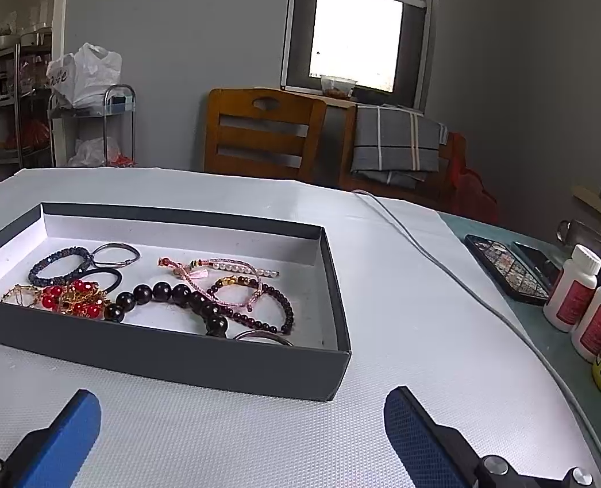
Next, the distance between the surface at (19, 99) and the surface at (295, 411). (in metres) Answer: ~2.52 metres.
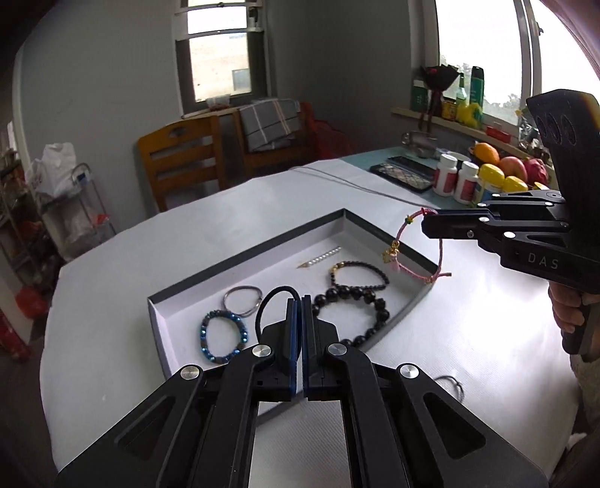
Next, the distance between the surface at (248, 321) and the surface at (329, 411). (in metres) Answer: ~0.13 metres.
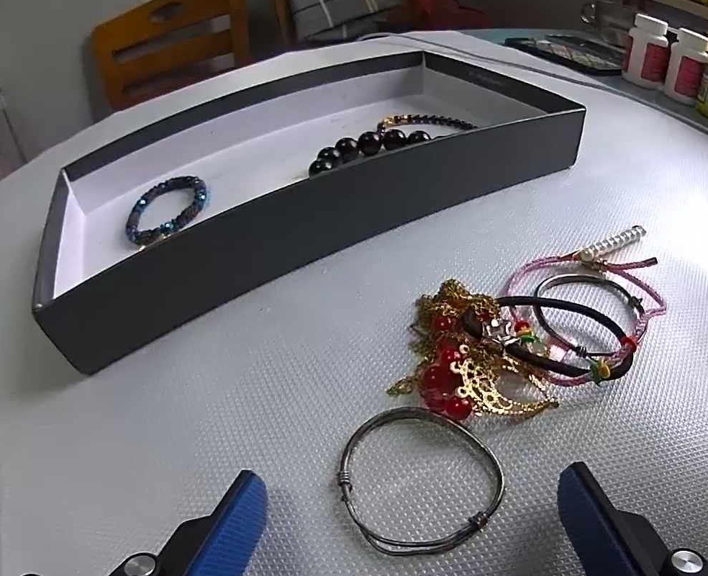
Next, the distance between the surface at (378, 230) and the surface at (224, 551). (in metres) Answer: ~0.15 metres.
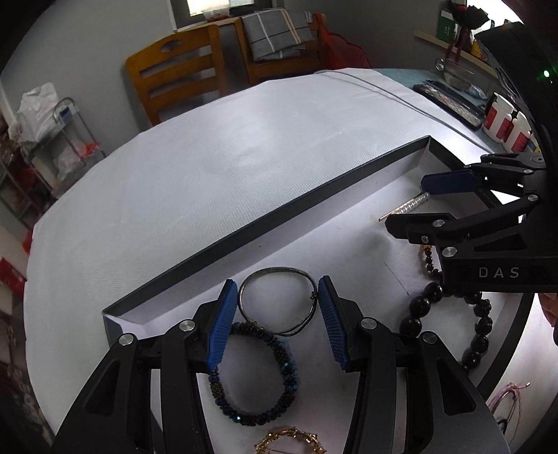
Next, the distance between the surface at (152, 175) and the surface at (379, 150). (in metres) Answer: ~0.25 metres.
